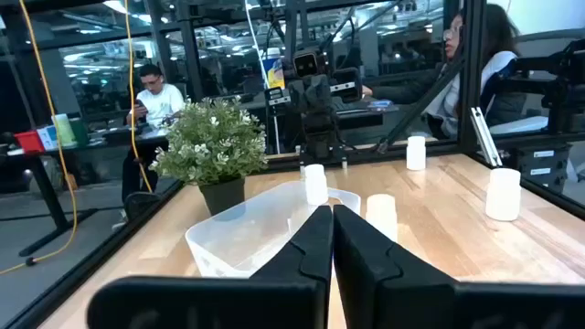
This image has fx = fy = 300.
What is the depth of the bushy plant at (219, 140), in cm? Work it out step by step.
True size ≈ 15.6 cm
Edge pixels: (169, 144), (264, 137)
Size in the image = √((264 - 169)² + (144 - 137)²) = 95 px
Depth = focal length · true size / size in the image = 300 · 15.6 / 95 = 49.3 cm
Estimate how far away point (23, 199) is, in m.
3.311
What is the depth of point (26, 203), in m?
3.173
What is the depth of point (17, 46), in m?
3.019
